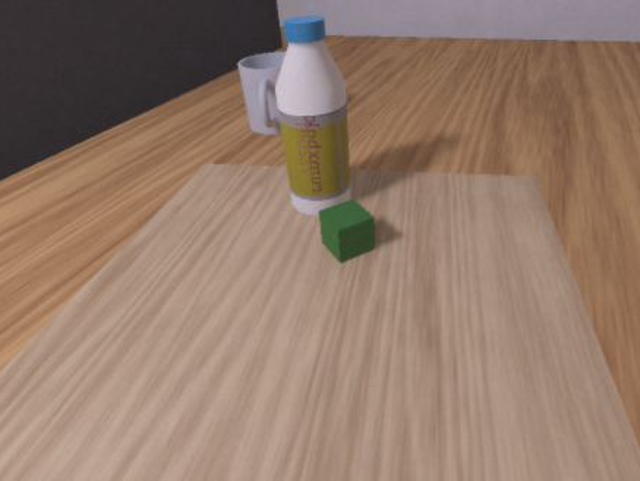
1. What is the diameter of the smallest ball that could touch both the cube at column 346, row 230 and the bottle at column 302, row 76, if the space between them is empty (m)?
0.032 m
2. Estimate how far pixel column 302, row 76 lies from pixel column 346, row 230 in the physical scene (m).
0.116 m
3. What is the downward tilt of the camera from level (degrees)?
38°
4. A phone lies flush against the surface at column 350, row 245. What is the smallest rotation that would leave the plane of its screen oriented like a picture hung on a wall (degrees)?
0°
